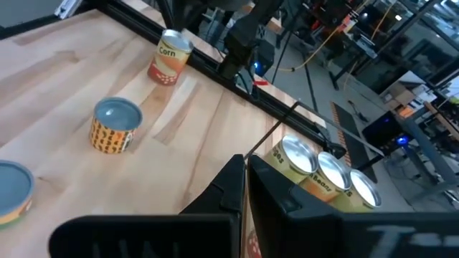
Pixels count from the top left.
I need the length of the small can near [117, 118].
Answer: approx. 0.08 meters
